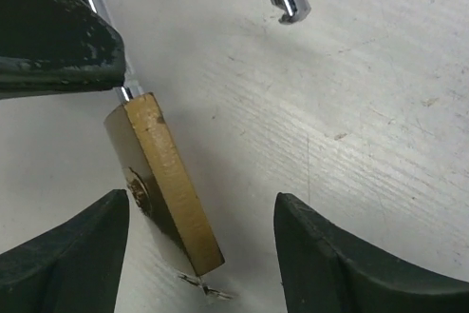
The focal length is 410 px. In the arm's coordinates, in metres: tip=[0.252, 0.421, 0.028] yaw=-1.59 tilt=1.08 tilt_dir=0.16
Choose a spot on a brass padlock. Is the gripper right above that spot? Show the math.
Brass padlock: pixel (165, 181)
Spot straight below the gripper: (200, 202)
Error right in the picture ≈ -0.003 m
Error up in the picture ≈ 0.005 m
Picture right, in the arm's axes = (cos(yaw), sin(yaw)) = (cos(-1.59), sin(-1.59)) = (-0.019, -1.000)
Picture up, in the arm's axes = (-sin(yaw), cos(yaw)) = (1.000, -0.019)
Move = error right · picture right + error up · picture up = -0.003 · (-0.019, -1.000) + 0.005 · (1.000, -0.019) = (0.005, 0.003) m
Target = tip + move = (0.252, 0.421) + (0.005, 0.003) = (0.257, 0.424) m
Length of the move = √(0.005² + 0.003²) = 0.006 m
Lined up (within 0.02 m)? 0.006 < 0.02, so yes
